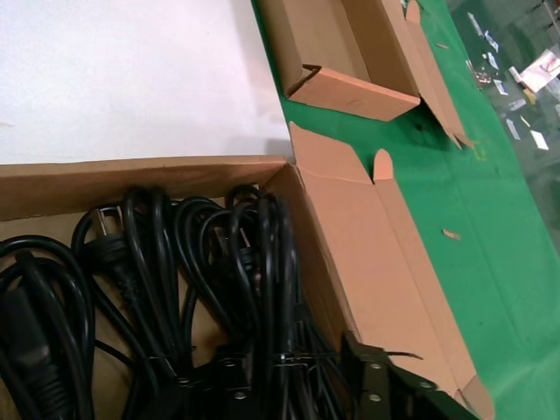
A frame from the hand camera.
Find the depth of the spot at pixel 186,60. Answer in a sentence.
It's 29.3 centimeters away.

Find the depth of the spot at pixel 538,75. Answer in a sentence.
It's 325.8 centimeters away.

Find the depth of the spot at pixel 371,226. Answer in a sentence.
It's 35.0 centimeters away.

